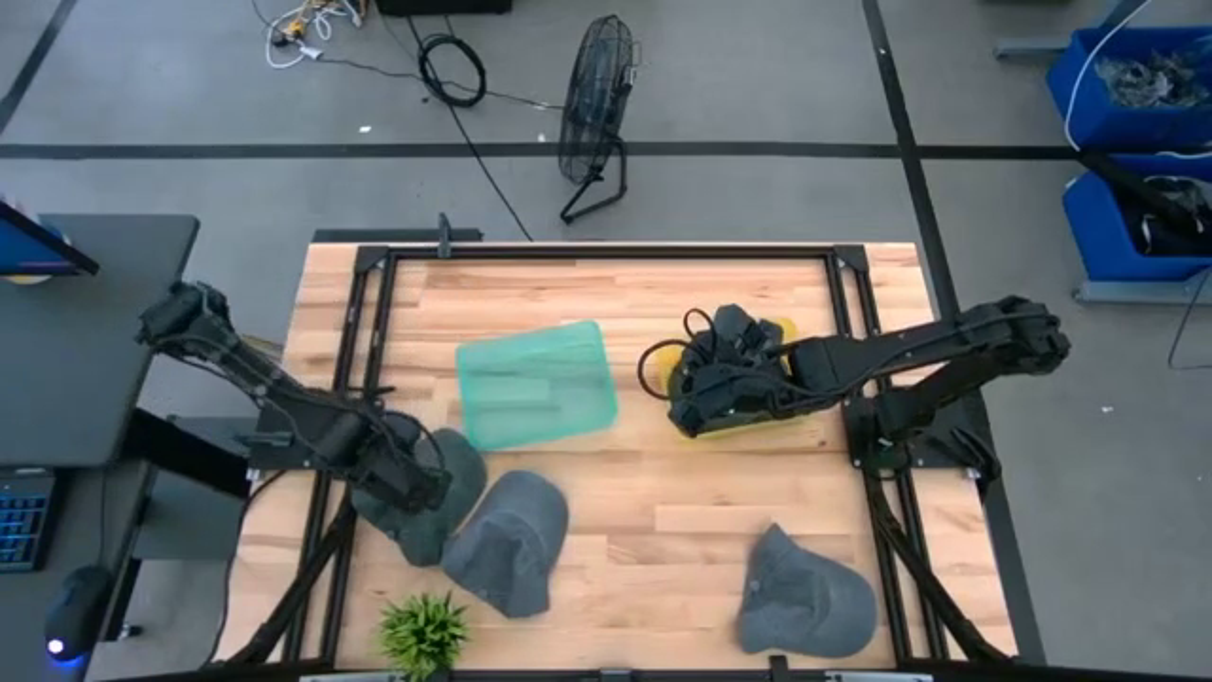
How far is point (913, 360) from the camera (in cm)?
65.4
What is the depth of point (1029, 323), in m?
0.679
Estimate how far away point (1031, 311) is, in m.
0.683
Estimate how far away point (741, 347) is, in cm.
82.7
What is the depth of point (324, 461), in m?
0.694
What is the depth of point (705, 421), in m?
0.810
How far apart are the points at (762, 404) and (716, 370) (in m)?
0.067
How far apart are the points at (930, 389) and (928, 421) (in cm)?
7.7
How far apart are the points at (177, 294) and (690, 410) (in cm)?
64.4
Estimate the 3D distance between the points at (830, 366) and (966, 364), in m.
0.237
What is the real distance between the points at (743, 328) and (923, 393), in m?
0.279
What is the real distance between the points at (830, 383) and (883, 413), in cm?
31.7
